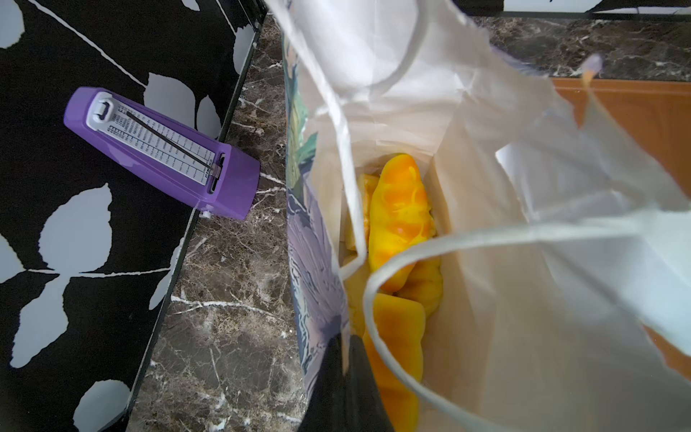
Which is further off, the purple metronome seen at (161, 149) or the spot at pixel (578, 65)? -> the spot at pixel (578, 65)
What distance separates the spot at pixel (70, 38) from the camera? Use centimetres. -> 25.8 cm
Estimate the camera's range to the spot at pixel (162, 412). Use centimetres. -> 32.9 cm
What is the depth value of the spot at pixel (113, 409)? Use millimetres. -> 371 mm
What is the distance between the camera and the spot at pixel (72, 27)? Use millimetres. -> 258 mm
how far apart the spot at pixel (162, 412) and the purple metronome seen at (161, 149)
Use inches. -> 13.0 in
